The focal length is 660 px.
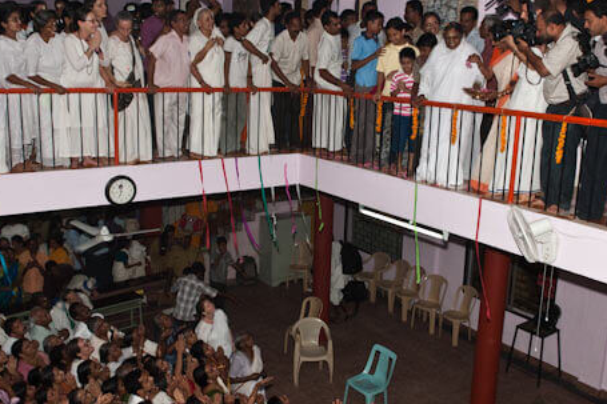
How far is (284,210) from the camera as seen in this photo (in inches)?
533

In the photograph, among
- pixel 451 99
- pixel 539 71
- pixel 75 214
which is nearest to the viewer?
pixel 539 71

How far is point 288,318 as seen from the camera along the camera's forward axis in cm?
1145

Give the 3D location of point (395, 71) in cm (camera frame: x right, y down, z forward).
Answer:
(103, -146, 749)

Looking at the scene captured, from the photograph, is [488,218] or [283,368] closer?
[488,218]

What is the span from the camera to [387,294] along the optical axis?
1236 cm

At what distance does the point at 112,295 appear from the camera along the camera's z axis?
985cm

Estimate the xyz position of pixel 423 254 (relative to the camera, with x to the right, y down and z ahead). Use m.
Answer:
(2.11, 0.92, 11.72)

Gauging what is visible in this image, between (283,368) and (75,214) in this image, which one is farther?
(75,214)

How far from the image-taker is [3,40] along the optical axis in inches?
263

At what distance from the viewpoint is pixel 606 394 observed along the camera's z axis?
899cm

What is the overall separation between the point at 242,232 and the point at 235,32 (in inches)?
239

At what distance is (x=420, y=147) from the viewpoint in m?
7.38

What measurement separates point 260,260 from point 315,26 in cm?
587

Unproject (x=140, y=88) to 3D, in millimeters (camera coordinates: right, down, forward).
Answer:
(-1836, -1278, 7457)

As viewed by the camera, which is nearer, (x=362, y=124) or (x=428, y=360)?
(x=362, y=124)

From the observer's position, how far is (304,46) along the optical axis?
8557mm

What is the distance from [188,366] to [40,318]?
6.56 ft

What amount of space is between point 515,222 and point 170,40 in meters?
4.38

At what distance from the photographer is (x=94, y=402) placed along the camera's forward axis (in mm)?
5849

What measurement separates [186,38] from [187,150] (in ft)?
4.72

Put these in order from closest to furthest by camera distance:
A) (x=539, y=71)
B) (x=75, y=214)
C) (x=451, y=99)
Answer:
1. (x=539, y=71)
2. (x=451, y=99)
3. (x=75, y=214)

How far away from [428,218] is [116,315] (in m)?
5.45
